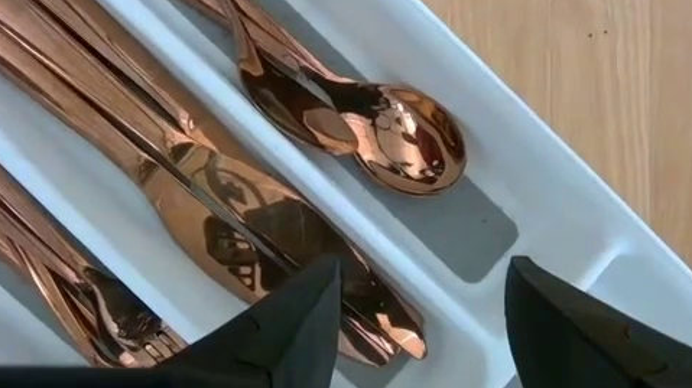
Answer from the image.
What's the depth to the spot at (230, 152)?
around 17.7 centimeters
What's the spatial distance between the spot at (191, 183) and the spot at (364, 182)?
around 6.5 centimeters
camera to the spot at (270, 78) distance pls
around 17.7 centimeters
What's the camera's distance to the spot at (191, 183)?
around 17.7 centimeters
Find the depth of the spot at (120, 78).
around 17.7 centimeters
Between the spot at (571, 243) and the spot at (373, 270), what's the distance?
around 7.2 centimeters
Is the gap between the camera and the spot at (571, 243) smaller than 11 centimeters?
no
